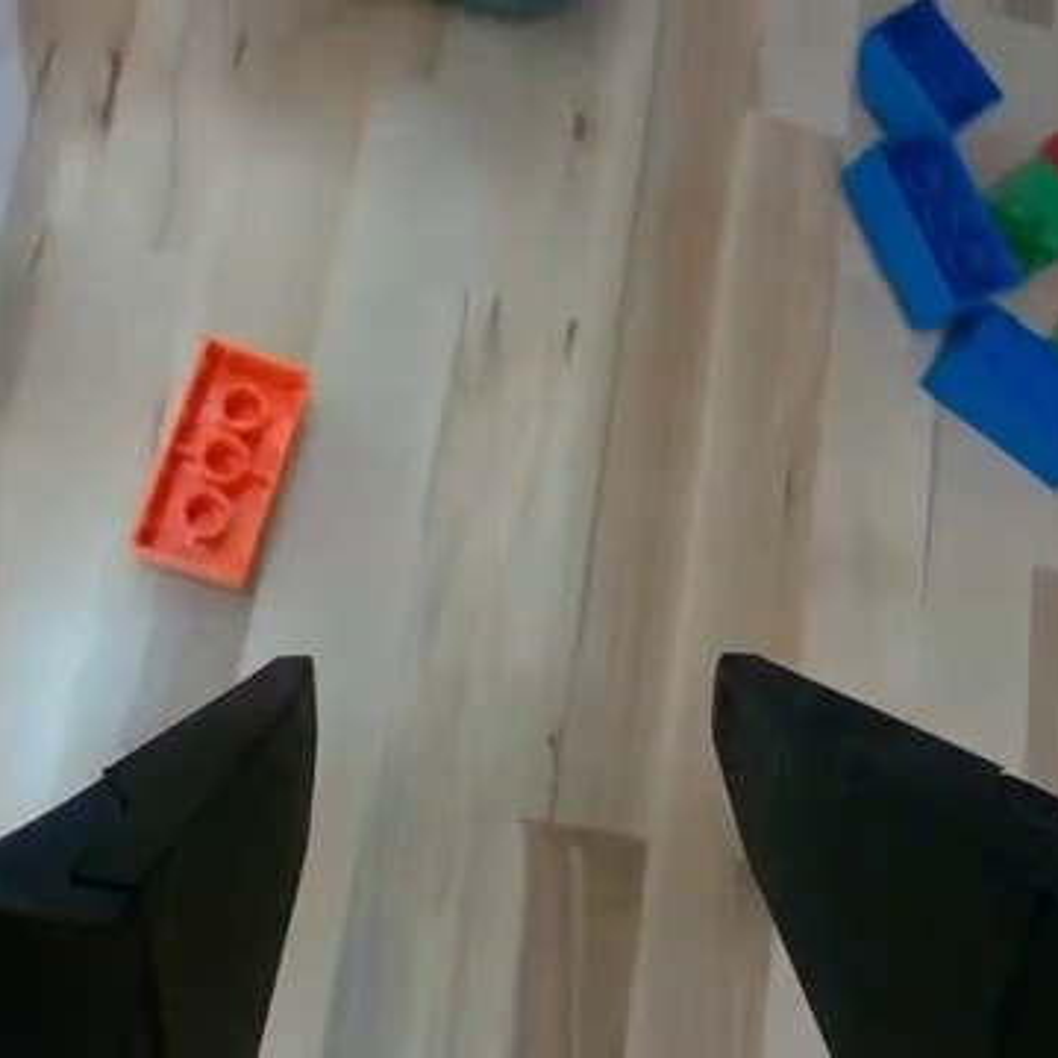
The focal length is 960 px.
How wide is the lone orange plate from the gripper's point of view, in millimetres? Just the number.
33

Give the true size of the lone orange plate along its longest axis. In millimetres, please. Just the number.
66

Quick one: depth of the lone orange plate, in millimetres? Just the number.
266

